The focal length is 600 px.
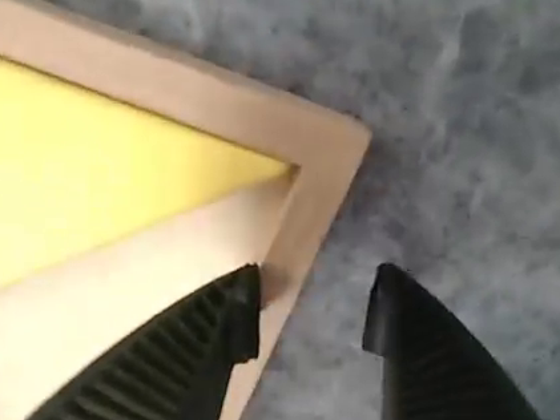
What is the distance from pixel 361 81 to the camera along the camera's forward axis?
110 mm

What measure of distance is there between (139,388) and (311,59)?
0.207ft

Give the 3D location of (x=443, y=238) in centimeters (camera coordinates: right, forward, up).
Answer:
(3.4, 12.4, -0.6)

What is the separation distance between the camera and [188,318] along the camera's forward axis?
10.6cm

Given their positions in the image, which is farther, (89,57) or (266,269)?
(266,269)

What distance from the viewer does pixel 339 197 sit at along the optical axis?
11.4 centimetres

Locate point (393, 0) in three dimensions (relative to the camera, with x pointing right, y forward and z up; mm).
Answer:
(20, 104, 37)

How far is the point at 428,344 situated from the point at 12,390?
0.322 feet

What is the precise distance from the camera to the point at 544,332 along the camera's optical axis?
0.434 ft

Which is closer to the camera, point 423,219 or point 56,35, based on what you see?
point 56,35

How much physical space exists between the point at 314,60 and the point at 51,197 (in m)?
0.055

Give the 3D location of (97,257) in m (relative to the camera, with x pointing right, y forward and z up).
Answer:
(-0.038, 0.126, -0.010)

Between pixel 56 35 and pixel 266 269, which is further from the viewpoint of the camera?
pixel 266 269

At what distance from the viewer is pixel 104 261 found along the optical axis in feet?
0.415

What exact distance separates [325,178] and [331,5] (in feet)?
0.102

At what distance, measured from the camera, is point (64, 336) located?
0.444ft

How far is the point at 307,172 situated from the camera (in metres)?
0.111

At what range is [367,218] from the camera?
12.3 centimetres

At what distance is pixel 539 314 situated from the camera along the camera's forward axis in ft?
0.428

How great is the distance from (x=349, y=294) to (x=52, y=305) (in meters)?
0.064
